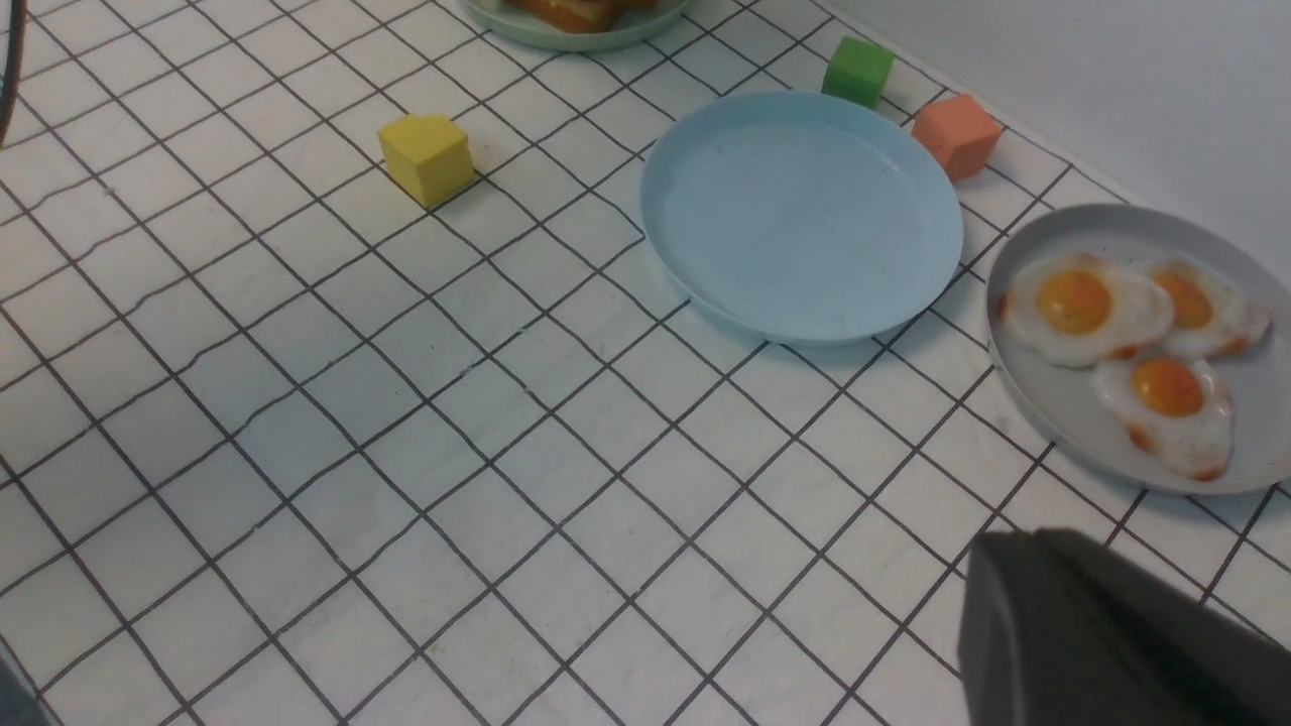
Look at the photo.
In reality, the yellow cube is 5 cm wide.
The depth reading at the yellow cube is 51 cm.
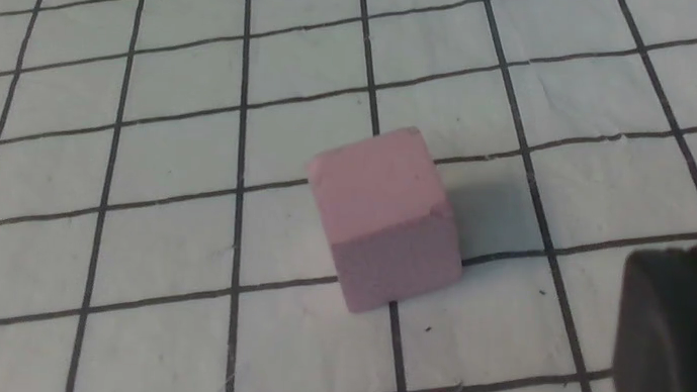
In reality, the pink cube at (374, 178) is 3 cm wide.
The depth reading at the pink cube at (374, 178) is 25 cm.
